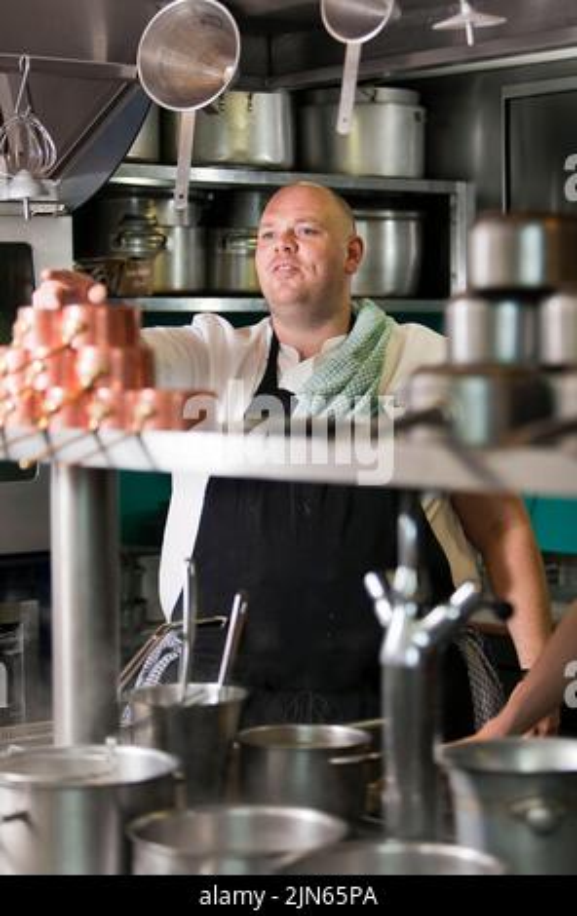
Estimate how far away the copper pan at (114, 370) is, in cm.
213.1
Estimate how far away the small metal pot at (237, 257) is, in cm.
463.3
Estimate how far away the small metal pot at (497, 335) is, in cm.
170.6
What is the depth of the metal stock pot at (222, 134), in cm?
458.6
